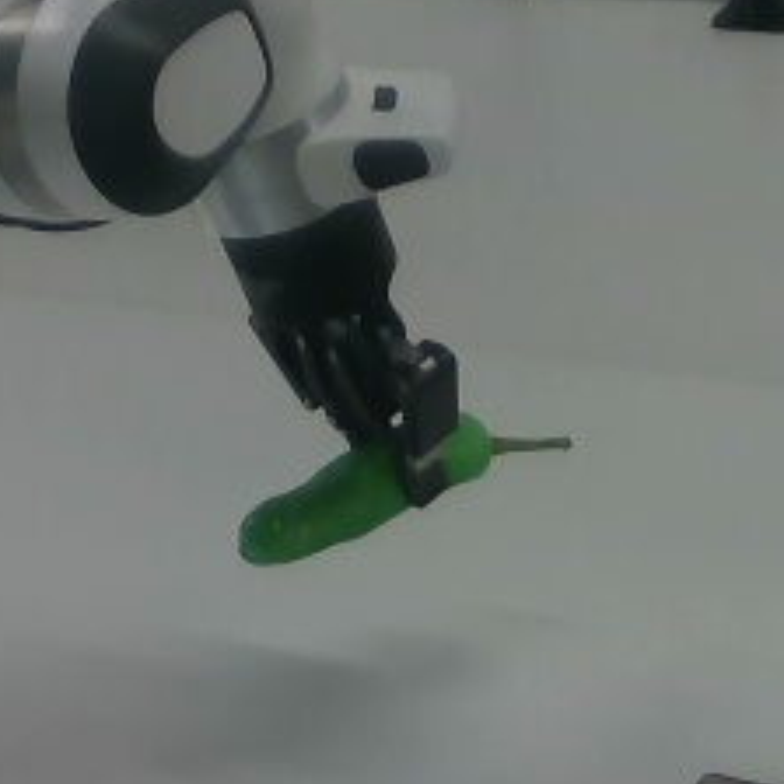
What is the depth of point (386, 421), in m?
1.02
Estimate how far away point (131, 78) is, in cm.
81.7
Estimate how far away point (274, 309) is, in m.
0.98
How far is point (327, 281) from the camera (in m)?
0.97
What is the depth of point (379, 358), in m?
0.99
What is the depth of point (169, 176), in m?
0.84
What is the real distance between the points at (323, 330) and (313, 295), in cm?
4.7
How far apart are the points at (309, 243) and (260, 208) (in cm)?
3.1
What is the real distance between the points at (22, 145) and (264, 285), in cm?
16.9
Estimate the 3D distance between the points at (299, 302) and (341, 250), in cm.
3.2
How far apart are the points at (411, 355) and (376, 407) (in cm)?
4.5
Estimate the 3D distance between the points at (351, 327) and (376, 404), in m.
0.05
